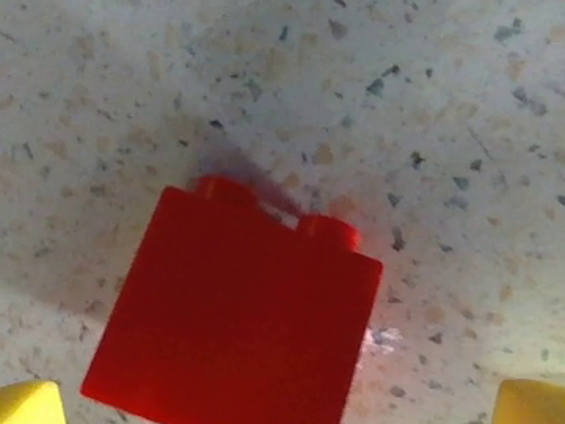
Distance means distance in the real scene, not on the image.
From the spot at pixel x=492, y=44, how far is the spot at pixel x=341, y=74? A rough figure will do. 2 centimeters
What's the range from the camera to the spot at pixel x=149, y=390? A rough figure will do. 8 centimeters
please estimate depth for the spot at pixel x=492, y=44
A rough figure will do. 8 centimeters
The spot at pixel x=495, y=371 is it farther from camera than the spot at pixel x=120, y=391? yes
